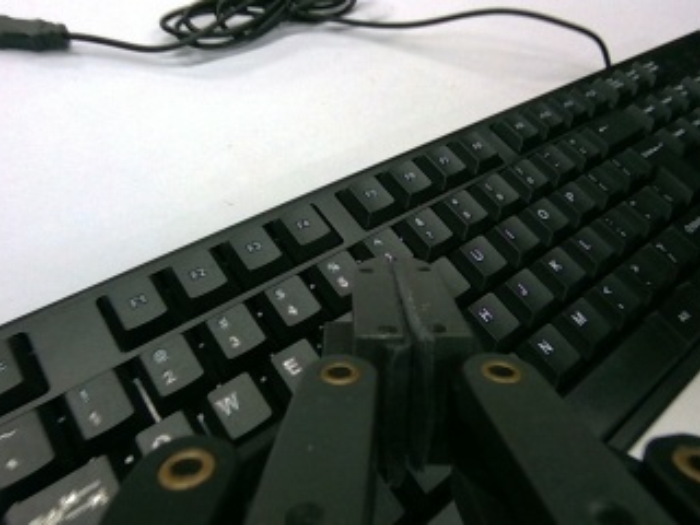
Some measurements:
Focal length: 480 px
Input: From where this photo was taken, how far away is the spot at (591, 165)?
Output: ~209 millimetres
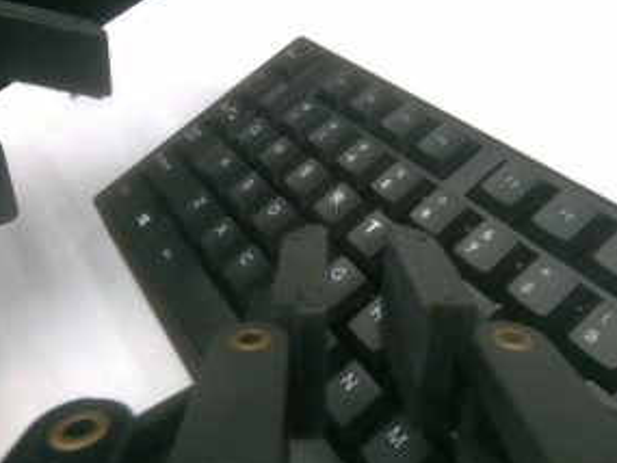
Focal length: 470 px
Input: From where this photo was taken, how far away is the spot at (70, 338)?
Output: ~192 millimetres
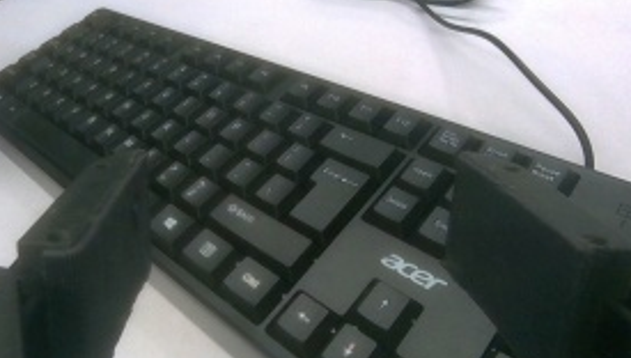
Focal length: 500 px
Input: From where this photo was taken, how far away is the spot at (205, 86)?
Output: ~270 millimetres
